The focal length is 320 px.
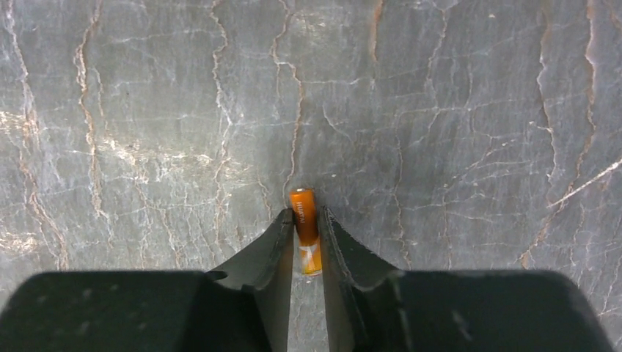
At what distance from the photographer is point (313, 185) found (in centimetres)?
15.1

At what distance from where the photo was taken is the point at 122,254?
15.7 cm

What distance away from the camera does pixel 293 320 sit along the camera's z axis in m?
0.171

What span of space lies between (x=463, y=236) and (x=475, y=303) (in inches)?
5.64

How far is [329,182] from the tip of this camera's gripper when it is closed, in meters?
0.018

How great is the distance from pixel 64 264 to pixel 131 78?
101 mm

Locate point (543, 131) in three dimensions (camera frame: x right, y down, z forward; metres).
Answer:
(0.109, -0.021, 0.147)

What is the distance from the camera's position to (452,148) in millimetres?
148

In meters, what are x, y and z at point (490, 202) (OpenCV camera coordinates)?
(0.089, 0.013, 0.156)

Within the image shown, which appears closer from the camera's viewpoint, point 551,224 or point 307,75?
point 307,75

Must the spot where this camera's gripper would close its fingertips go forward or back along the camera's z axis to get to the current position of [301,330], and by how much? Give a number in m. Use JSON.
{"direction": "forward", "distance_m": 0.023}

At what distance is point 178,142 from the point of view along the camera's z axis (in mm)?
143

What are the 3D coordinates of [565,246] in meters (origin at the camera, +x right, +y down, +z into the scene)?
(0.134, 0.036, 0.164)

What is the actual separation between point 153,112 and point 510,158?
166 mm

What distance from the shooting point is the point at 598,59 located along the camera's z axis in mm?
139

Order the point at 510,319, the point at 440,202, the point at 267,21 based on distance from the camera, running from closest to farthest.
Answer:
the point at 510,319, the point at 267,21, the point at 440,202

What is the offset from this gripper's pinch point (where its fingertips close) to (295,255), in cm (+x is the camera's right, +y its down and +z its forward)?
(-0.6, 2.3, 1.0)

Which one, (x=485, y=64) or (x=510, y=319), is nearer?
(x=510, y=319)

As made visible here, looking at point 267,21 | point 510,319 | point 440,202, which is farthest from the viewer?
point 440,202

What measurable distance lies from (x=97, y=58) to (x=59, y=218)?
79 mm

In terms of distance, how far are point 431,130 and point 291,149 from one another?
0.065 meters

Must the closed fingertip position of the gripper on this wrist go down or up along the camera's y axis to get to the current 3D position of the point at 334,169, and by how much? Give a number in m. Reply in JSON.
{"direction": "up", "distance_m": 0.020}

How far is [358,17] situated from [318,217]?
0.281ft

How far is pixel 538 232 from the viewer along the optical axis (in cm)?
16.1

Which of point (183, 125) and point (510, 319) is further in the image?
point (183, 125)

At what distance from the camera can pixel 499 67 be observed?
139 mm

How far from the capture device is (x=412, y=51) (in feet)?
0.445
